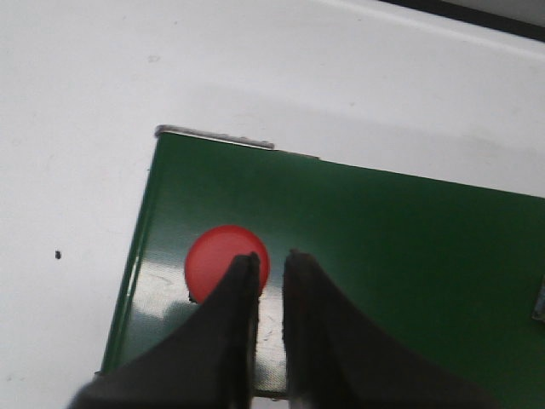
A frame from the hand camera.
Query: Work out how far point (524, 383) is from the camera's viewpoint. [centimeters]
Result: 26.0 cm
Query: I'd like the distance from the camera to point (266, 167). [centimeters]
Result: 27.4 cm
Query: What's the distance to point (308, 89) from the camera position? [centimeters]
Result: 37.0 cm
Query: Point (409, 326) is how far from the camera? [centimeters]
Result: 26.1 cm
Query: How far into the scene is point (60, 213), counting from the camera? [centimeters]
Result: 31.3 cm
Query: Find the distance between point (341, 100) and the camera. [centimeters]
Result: 37.2 cm
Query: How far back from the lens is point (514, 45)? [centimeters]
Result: 41.8 cm
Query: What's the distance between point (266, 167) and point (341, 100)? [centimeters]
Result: 13.4 cm
